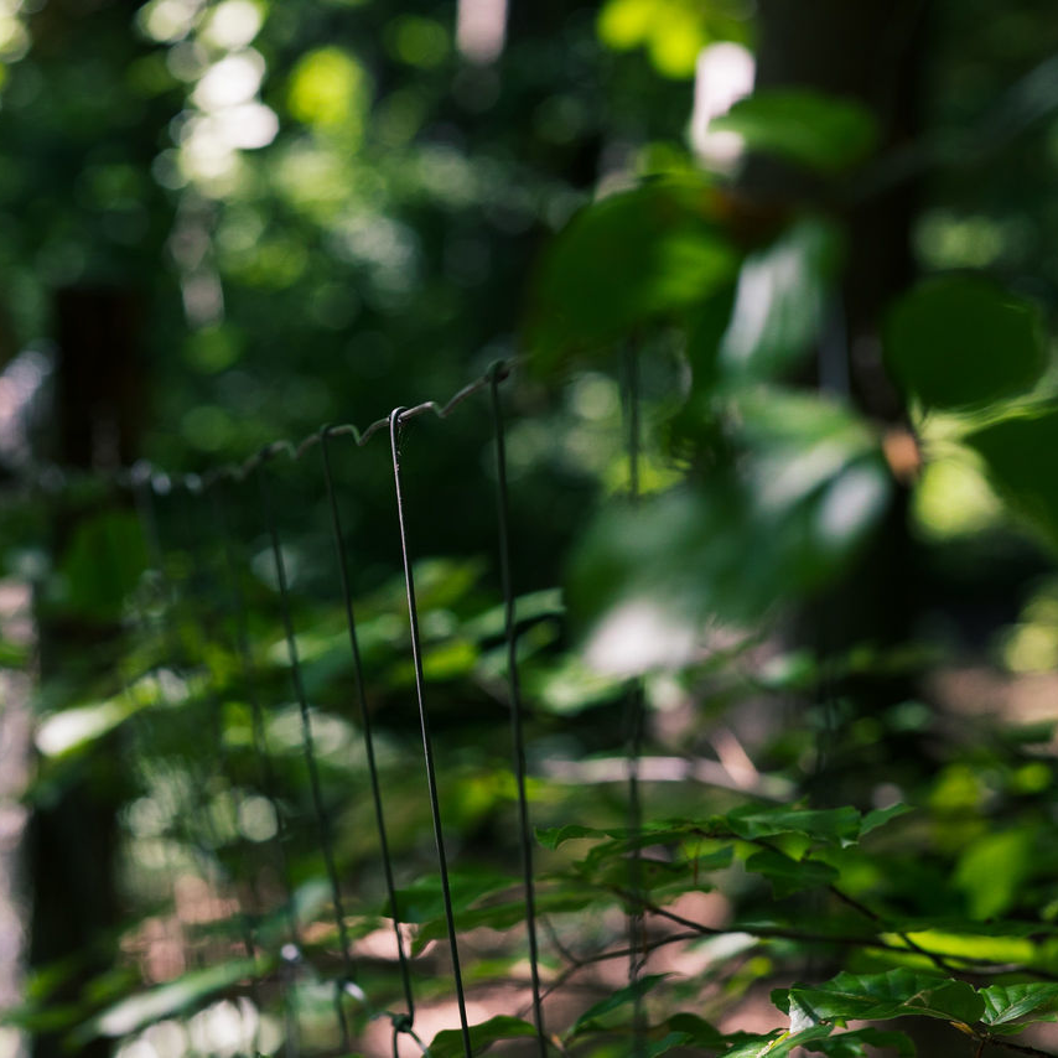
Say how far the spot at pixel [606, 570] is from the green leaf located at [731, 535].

approx. 2.6 cm

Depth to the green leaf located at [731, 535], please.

approx. 31.6 cm

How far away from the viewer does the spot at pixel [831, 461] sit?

approx. 33.3 cm

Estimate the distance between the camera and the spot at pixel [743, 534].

approx. 31.7 cm

